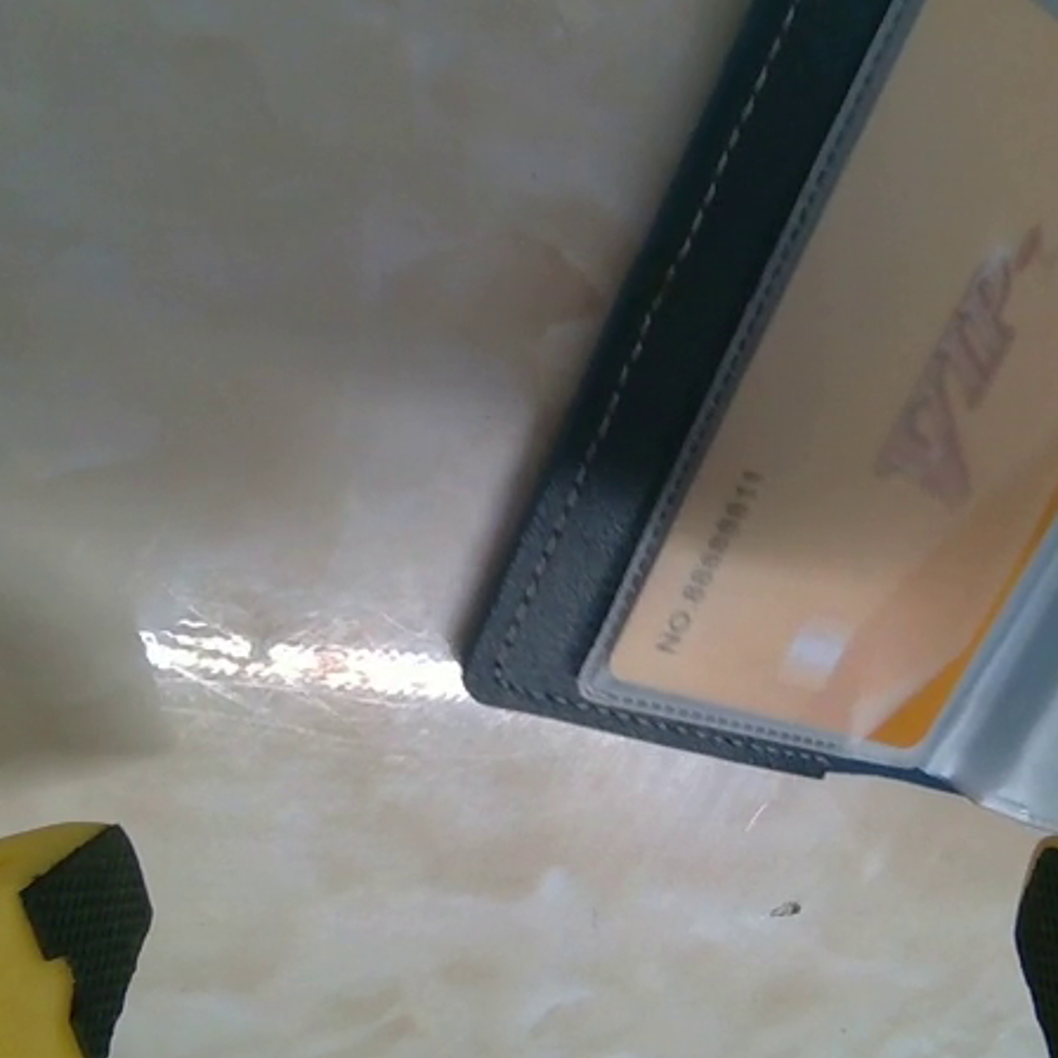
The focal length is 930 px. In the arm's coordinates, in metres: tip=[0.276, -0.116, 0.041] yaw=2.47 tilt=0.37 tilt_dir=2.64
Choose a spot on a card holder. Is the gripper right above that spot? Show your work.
Card holder: at (631, 400)
Going straight down, the gripper lands at: (494, 716)
Offset right in the picture ≈ 0.017 m
Offset up in the picture ≈ 0.041 m
Picture right, in the arm's axes = (cos(yaw), sin(yaw)) = (cos(2.47), sin(2.47)) = (-0.783, 0.622)
Picture up, in the arm's axes = (-sin(yaw), cos(yaw)) = (-0.622, -0.783)
Move = offset right · picture right + offset up · picture up = 0.017 · (-0.783, 0.622) + 0.041 · (-0.622, -0.783) = (-0.039, -0.022) m
Goal = tip + move = (0.276, -0.116) + (-0.039, -0.022) = (0.237, -0.138) m
Distance to move = √((-0.039)² + (-0.022)²) = 0.045 m
Lined up (within 0.02 m)? 0.045 ≥ 0.02, so no
